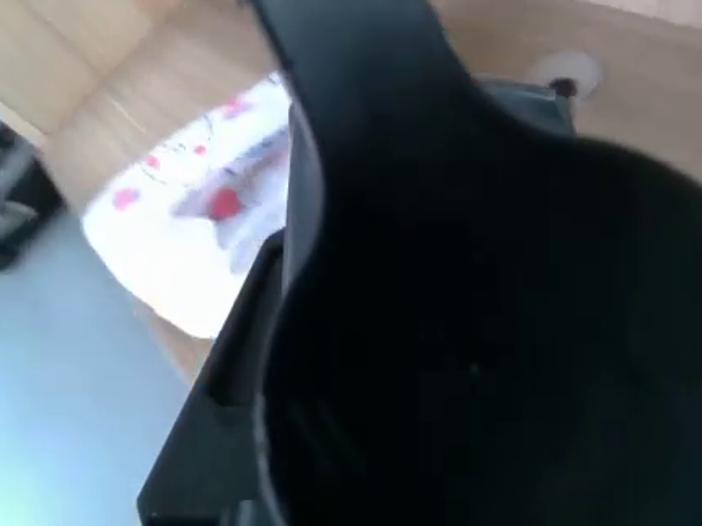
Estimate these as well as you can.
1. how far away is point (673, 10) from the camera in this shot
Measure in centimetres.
approximately 40.4 cm
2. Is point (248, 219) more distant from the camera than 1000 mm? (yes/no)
no
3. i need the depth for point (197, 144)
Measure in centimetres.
approximately 50.7 cm
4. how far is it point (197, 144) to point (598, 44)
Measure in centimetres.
approximately 37.4 cm
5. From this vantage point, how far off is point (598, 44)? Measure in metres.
approximately 0.475 m
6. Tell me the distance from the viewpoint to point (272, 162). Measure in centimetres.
approximately 53.2 cm
